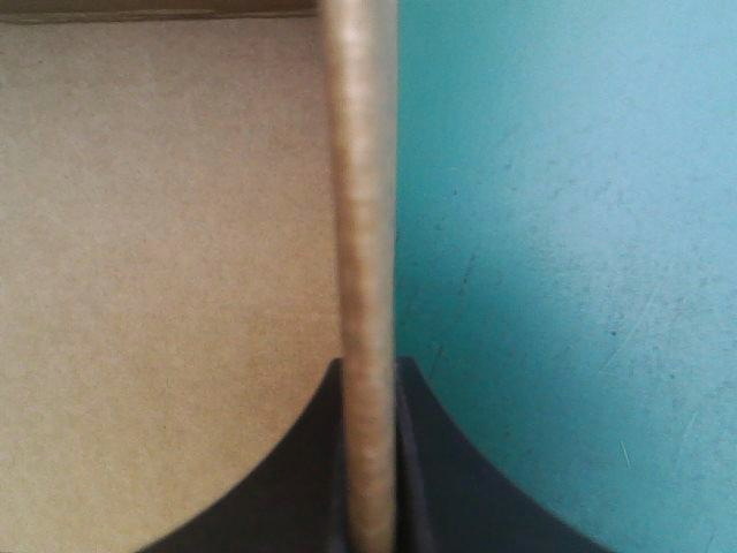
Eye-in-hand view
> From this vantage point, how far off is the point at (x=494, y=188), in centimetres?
32.1 centimetres
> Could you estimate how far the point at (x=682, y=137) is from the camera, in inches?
11.5 inches
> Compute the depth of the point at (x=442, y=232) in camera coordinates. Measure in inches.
12.9 inches
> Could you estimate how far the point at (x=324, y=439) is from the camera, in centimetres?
8.6 centimetres
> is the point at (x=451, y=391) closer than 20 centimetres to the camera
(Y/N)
N
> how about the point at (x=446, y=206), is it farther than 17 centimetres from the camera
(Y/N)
Y
